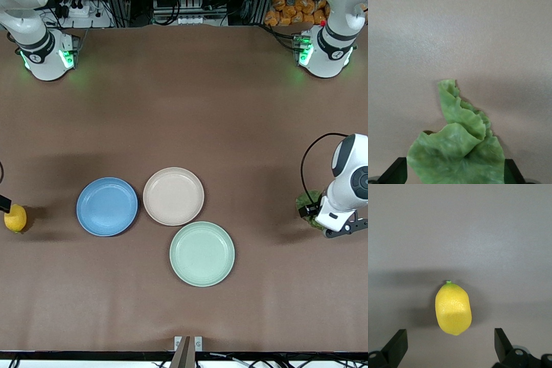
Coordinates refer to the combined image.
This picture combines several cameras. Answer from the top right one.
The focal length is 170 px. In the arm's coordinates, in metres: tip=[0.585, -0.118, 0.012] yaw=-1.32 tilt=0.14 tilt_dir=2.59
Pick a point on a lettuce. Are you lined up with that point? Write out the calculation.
Lettuce: at (456, 162)
Spot straight below the gripper: (457, 162)
Gap right in the image ≈ -0.002 m
Gap up in the image ≈ -0.003 m
Image right, in the arm's axes = (cos(yaw), sin(yaw)) = (cos(-1.32), sin(-1.32)) = (0.248, -0.969)
Image up, in the arm's axes = (-sin(yaw), cos(yaw)) = (0.969, 0.248)
Move = gap right · image right + gap up · image up = -0.002 · (0.248, -0.969) + (-0.003) · (0.969, 0.248) = (-0.003, 0.001) m
Goal = tip + move = (0.585, -0.118) + (-0.003, 0.001) = (0.582, -0.117) m
Distance to move = √((-0.003)² + 0.001²) = 0.003 m
Lined up (within 0.02 m)? 0.003 < 0.02, so yes
